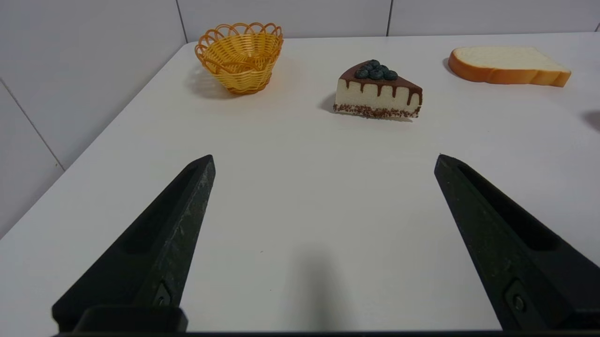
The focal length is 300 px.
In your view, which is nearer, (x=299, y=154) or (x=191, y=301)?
(x=191, y=301)

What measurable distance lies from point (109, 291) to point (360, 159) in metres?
0.258

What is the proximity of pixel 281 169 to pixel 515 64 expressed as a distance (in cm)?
37.1

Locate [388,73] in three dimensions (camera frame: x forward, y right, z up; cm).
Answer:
(33.1, 9.8, 10.7)

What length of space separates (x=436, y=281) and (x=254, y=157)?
19.4 cm

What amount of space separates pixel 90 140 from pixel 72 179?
74 mm

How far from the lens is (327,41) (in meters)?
0.570

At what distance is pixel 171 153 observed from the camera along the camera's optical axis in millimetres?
315

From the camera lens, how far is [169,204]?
0.303 feet

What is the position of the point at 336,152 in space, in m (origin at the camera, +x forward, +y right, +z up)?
(0.308, 0.038, 0.018)

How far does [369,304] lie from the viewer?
0.189 m

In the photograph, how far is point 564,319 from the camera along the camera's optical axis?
0.208ft

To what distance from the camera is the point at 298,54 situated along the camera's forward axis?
52.3cm

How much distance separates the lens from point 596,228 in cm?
22.8

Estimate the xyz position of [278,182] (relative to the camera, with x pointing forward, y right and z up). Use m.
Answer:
(0.277, -0.019, -0.011)

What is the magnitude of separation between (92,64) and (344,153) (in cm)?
30.3

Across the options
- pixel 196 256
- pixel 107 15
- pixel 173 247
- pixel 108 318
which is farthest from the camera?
pixel 107 15

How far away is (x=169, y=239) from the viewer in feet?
0.259

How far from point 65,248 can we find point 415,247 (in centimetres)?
26.2

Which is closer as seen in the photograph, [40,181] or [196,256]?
[196,256]

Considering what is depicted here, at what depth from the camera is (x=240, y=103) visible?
394 mm

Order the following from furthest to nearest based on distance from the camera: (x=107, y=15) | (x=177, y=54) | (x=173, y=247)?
(x=177, y=54), (x=107, y=15), (x=173, y=247)

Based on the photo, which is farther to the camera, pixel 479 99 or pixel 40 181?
pixel 479 99
